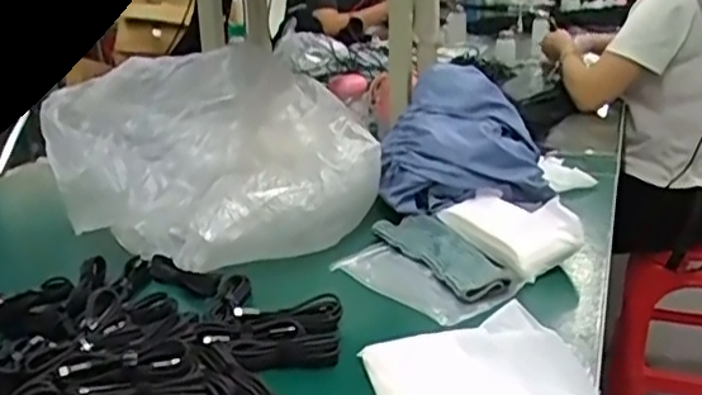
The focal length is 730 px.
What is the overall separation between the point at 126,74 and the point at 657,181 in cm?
106.3

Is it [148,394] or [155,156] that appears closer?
[148,394]

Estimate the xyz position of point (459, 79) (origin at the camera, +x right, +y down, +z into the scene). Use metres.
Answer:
(0.151, -0.165, 1.021)

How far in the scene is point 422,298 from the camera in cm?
81.3

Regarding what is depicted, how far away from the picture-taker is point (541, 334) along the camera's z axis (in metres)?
0.677

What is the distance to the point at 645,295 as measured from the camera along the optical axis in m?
1.676

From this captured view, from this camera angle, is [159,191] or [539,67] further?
[539,67]

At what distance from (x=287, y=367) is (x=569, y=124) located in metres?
0.940

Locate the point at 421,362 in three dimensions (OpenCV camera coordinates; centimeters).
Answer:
(6.5, 15.2, 67.5)

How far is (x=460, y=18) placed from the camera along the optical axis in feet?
6.651

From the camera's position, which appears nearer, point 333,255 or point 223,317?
point 223,317

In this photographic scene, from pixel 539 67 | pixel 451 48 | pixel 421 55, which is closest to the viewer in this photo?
pixel 421 55

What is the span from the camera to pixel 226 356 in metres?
0.688

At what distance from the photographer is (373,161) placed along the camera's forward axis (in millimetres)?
953

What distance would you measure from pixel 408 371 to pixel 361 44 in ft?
5.369

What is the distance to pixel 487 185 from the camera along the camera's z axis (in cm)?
96.7

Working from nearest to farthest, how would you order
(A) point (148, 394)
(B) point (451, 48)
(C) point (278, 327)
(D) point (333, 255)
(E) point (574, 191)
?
(A) point (148, 394) < (C) point (278, 327) < (D) point (333, 255) < (E) point (574, 191) < (B) point (451, 48)

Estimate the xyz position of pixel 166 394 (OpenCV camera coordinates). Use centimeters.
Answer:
(-15.4, 16.4, 61.2)

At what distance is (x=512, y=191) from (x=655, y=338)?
1.279 m

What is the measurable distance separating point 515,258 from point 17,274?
2126 millimetres

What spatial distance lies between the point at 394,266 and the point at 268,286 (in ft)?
0.506

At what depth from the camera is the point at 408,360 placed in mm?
679

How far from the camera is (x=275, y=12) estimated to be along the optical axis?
9.156 ft
